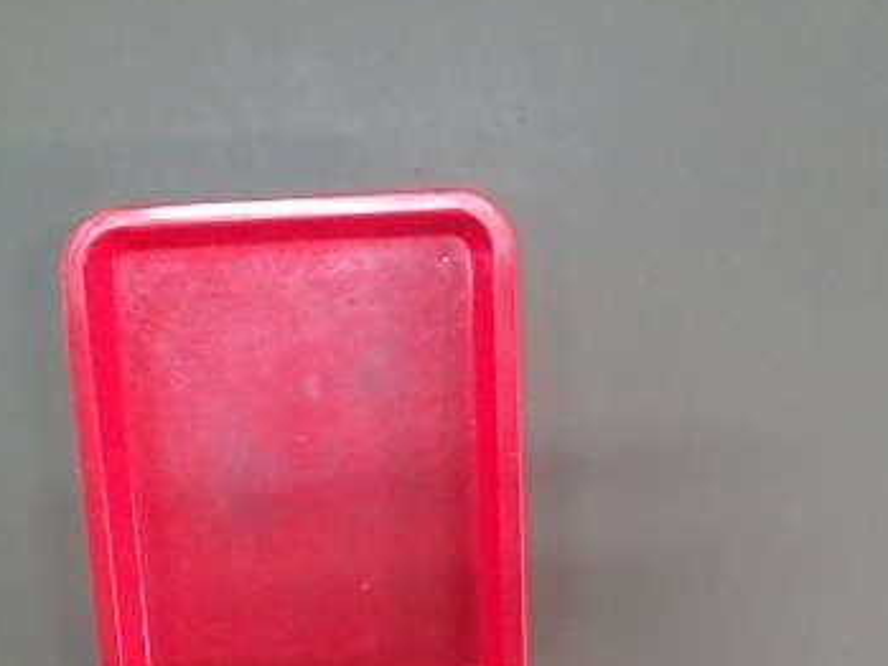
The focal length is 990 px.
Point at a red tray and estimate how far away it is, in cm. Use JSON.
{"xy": [293, 364], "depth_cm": 60.6}
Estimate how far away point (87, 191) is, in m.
0.591
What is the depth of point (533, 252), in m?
0.593
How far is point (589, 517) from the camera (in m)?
0.621
